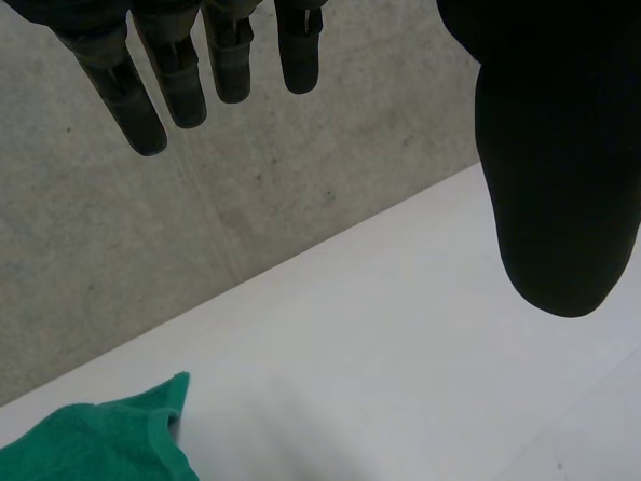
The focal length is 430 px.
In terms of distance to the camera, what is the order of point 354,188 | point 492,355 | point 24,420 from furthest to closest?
point 354,188 > point 24,420 > point 492,355

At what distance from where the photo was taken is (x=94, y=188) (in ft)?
1.992

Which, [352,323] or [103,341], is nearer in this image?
[352,323]

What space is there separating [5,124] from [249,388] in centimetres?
48.4

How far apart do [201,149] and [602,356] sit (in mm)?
585

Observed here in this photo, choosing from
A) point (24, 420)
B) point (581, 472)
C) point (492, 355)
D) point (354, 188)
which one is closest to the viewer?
point (581, 472)

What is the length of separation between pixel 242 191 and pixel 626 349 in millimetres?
563

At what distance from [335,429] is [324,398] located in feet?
0.129

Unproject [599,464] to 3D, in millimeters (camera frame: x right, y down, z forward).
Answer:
(146, 117, 222)

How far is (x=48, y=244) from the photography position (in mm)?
588

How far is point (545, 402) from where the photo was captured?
0.882ft

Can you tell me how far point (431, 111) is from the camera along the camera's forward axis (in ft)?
2.851

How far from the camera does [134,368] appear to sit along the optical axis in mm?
540

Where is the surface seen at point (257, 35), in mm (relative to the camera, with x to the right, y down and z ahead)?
(-103, -336, 691)

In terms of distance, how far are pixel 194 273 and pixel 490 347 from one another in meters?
0.490

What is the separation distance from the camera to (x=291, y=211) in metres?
0.753

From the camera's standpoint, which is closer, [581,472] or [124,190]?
[581,472]

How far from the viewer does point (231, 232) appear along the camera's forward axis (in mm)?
708

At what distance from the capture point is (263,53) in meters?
0.700

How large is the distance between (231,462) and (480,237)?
15.42 inches

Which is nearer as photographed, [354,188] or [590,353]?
[590,353]

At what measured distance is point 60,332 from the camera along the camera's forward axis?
60.7 centimetres

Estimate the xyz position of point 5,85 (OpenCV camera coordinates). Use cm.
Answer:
(-41.4, -20.4, 54.7)
